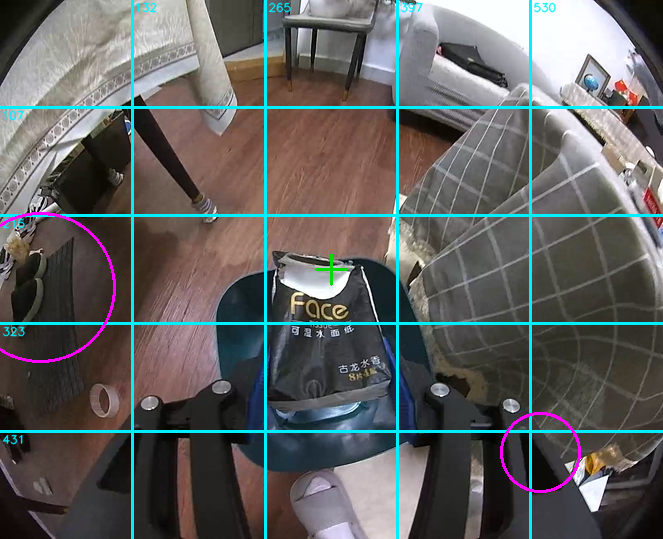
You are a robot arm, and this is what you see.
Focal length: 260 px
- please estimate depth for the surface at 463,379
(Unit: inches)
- Approximately 12.2 inches.
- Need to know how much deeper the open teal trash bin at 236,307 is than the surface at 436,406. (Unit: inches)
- Approximately 9.3 inches.
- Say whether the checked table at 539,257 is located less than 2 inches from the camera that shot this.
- Nope.
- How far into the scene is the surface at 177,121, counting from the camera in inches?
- Approximately 35.5 inches.
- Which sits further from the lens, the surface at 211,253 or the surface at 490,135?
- The surface at 211,253.
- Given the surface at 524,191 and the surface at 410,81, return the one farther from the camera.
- The surface at 410,81.
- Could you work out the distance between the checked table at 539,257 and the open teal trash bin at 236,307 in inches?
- Approximately 12.4 inches.
